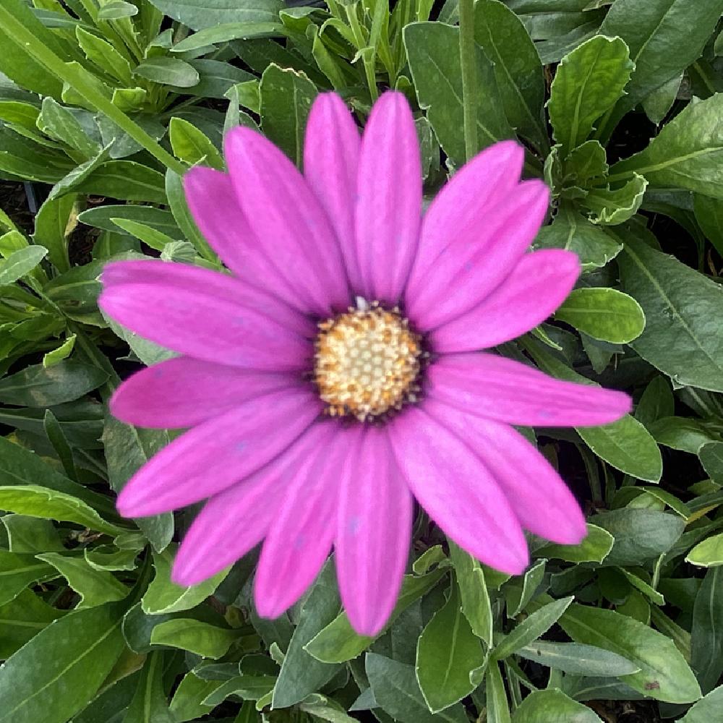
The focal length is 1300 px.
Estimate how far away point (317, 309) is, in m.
0.169
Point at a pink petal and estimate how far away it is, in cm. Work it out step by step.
Location: (207, 316)
Opposite edges: (103, 281), (311, 348)
Apparent span = √((311 − 103)² + (348 − 281)²) = 219 px
Actual span ≈ 2.6 cm
Depth = focal length × actual span / apparent span = 1300 × 2.6 / 219 = 15.4 cm
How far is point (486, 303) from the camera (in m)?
0.152
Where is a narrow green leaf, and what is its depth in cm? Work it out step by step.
Location: (447, 656)
Opposite edges: (438, 712), (454, 585)
Apparent span = √((454 − 438)² + (712 − 585)²) = 128 px
Actual span ≈ 1.9 cm
Depth = focal length × actual span / apparent span = 1300 × 1.9 / 128 = 19.3 cm
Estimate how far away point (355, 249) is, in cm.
16.3
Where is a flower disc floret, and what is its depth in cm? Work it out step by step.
Location: (367, 363)
Opposite edges: (350, 415), (383, 308)
Apparent span = √((383 − 350)² + (415 − 308)²) = 112 px
Actual span ≈ 1.5 cm
Depth = focal length × actual span / apparent span = 1300 × 1.5 / 112 = 17.4 cm
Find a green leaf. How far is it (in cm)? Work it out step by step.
Location: (448, 87)
Opposite edges: (416, 22), (483, 147)
Apparent span = √((483 − 416)² + (147 − 22)²) = 142 px
Actual span ≈ 2.0 cm
Depth = focal length × actual span / apparent span = 1300 × 2.0 / 142 = 18.3 cm
